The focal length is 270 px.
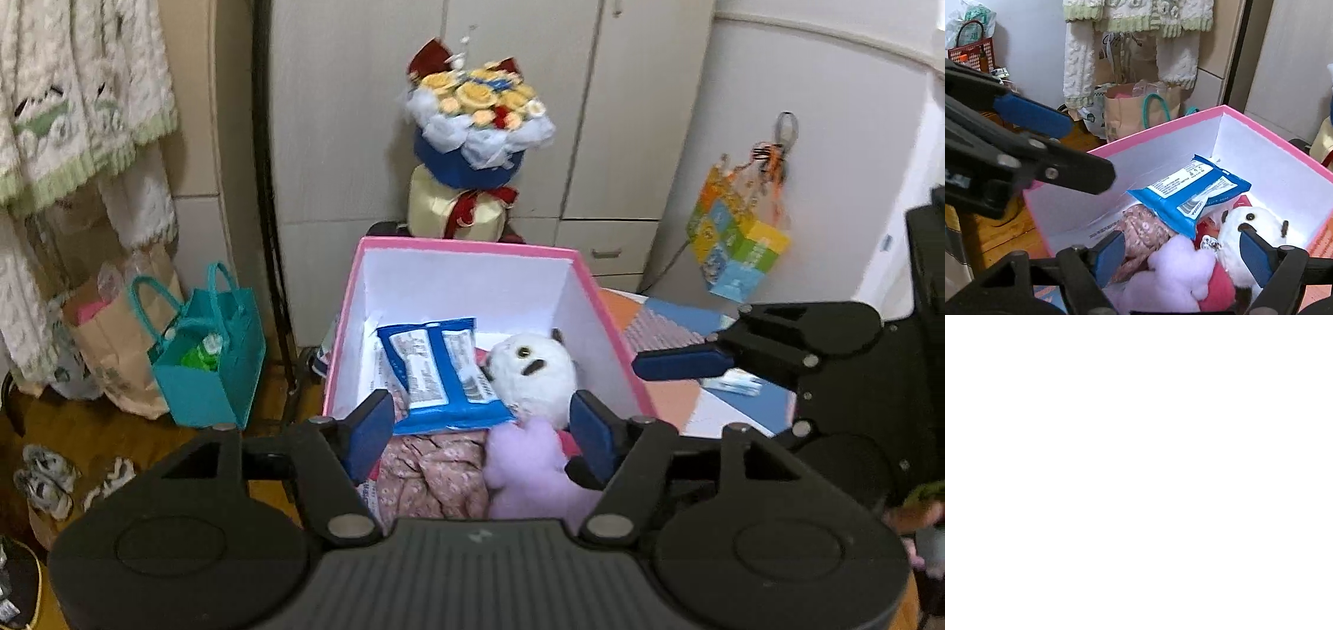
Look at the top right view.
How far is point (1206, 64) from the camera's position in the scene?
3.746 ft

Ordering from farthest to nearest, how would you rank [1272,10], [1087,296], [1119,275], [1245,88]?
1. [1245,88]
2. [1272,10]
3. [1119,275]
4. [1087,296]

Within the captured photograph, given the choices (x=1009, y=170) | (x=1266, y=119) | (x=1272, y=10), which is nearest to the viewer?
(x=1009, y=170)

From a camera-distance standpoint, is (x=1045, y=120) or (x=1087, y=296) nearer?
(x=1087, y=296)

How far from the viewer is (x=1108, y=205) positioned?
328 millimetres

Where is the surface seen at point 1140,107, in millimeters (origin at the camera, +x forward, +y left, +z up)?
(1079, -3, 196)

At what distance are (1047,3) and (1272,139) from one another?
1358 mm

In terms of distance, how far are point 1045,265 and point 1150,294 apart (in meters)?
0.161

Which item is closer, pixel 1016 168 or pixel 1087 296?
pixel 1087 296

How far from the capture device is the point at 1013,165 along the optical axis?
0.288 ft

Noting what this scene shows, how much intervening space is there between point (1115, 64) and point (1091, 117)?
1.225 feet

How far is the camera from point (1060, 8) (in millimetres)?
1269

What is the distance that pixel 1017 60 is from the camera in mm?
1303

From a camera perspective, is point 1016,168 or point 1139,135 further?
point 1139,135

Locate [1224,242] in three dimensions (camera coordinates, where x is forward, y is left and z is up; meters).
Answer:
(0.263, -0.087, -0.087)

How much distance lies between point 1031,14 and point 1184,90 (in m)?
0.890

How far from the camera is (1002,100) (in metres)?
0.153

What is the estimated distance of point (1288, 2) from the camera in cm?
67.3

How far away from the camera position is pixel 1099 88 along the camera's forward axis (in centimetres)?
127.8

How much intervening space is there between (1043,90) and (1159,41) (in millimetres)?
768

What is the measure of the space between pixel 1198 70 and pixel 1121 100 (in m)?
0.399

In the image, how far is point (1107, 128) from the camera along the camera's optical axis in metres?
1.195

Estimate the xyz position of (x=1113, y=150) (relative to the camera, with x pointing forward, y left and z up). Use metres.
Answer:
(0.287, 0.027, 0.008)
